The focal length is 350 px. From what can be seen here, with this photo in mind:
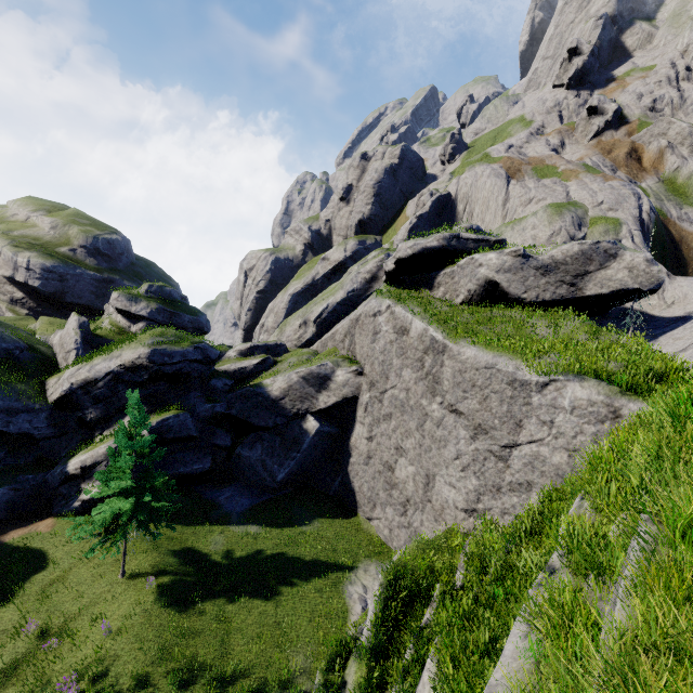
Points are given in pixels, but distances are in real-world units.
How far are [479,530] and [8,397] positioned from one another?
31.7 meters

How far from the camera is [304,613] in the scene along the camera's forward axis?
61.9 feet

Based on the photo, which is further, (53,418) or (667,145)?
(667,145)

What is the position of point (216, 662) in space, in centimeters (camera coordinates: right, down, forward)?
(-595, 1439, 1580)

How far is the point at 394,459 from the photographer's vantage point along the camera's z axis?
83.6 feet

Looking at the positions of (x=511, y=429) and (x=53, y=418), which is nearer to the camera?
(x=511, y=429)

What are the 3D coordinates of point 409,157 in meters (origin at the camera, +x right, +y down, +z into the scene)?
(12.51, -37.32, 68.44)

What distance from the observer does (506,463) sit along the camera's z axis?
670 inches

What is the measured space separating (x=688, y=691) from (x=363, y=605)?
20.7 m

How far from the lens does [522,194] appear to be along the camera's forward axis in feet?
146

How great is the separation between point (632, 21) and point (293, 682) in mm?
114984

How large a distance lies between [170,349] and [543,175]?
164 ft

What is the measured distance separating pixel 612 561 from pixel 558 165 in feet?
184

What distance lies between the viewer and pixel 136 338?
2478 cm

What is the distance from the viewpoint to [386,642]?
13.6m

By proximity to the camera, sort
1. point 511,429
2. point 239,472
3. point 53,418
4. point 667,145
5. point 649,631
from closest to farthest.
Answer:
1. point 649,631
2. point 511,429
3. point 53,418
4. point 239,472
5. point 667,145

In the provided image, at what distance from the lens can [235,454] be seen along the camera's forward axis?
31.9m

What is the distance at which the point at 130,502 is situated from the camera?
18.4m

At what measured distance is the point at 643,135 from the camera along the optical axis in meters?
49.4

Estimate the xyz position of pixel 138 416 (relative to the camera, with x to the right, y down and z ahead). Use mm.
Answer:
(-11495, 3852, 19109)

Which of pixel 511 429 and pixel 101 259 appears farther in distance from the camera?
pixel 101 259

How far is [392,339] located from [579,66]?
243ft

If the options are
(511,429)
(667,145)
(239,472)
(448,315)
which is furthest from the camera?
(667,145)
